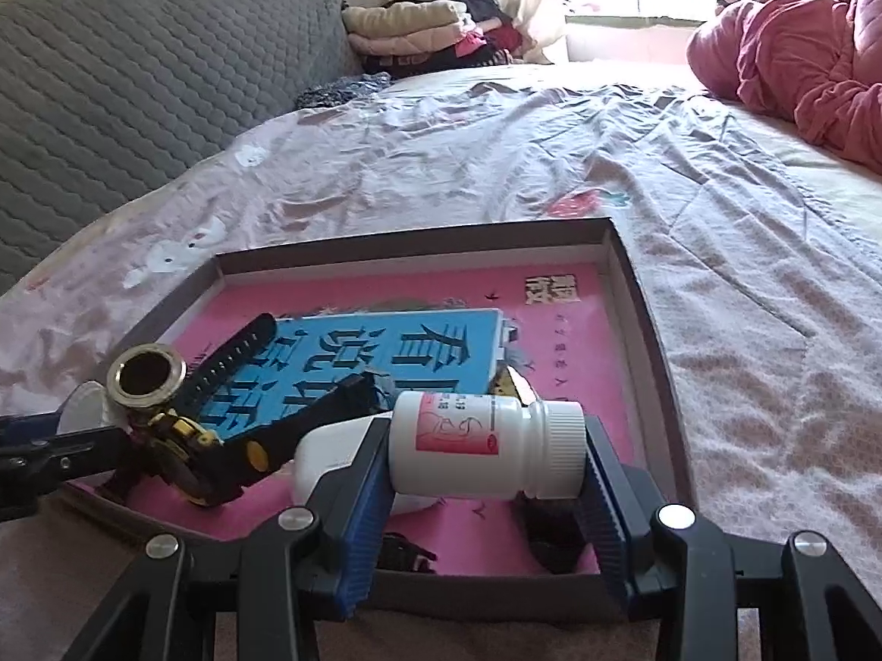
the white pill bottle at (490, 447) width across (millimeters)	24
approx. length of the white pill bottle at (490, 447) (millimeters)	45
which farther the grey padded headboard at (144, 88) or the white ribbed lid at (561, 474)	grey padded headboard
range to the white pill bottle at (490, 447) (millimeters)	102
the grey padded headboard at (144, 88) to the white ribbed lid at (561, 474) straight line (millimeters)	1126
